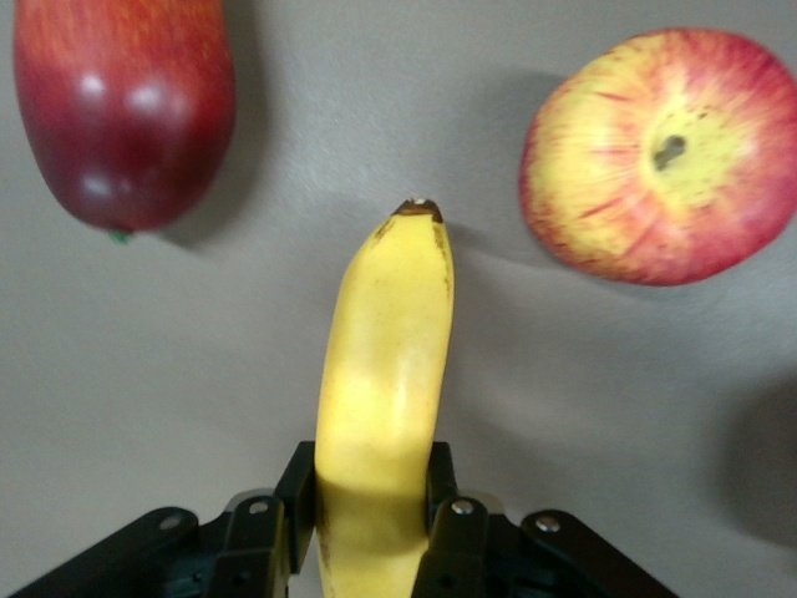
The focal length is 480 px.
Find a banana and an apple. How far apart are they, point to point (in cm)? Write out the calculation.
Banana: at (394, 310), depth ≈ 13.4 cm
Apple: at (660, 161), depth ≈ 12.5 cm
Difference across the image ≈ 8.0 cm
Depth difference = 13.4 − 12.5 = 0.9 cm
Straight-line distance = √(difference across the image² + depth difference²) = √(8.0² + 0.9²) = 8.1 cm
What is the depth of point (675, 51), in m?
0.122
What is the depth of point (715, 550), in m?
0.197
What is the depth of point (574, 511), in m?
0.201
